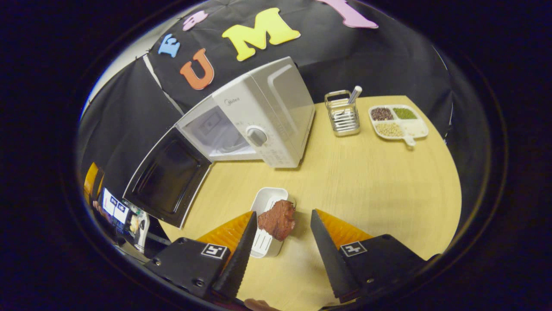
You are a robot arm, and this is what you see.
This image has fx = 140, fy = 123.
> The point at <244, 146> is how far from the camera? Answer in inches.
16.8 in.
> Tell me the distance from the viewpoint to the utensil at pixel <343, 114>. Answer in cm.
35.1 cm.
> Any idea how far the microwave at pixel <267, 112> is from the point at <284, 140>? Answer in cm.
7.2 cm.
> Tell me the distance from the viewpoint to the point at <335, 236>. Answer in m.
0.087 m.
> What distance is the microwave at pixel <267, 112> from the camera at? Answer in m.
0.225 m.
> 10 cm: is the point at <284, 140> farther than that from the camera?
Yes.
